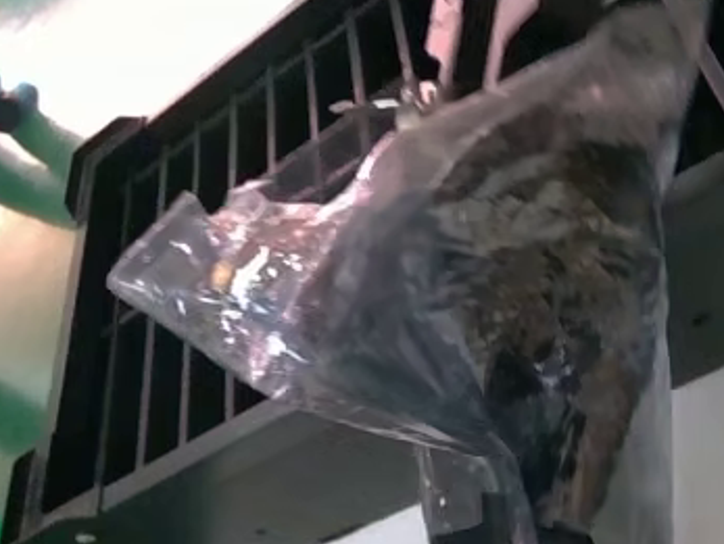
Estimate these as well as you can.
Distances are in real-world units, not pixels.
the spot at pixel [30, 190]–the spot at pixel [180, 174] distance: 272.7 cm
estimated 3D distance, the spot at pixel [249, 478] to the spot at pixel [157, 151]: 31.5 cm
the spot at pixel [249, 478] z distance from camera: 45.9 cm
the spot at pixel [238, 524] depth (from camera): 51.0 cm
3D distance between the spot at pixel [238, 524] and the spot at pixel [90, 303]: 20.7 cm
